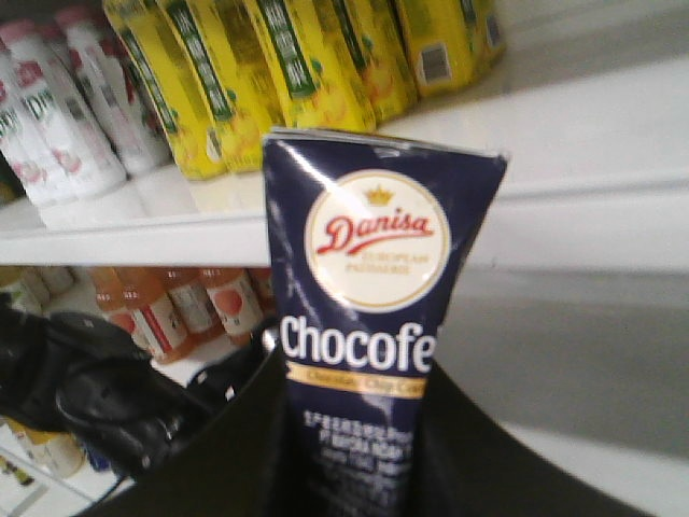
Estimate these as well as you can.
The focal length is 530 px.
Estimate the distance from the camera to pixel x=580, y=298. (Unit: mm) Answer: 637 mm
Estimate the distance from the camera to pixel x=187, y=284. (Unit: mm) Answer: 826 mm
Estimate the distance from the camera to pixel x=492, y=256. (Unit: mm) Answer: 250 mm
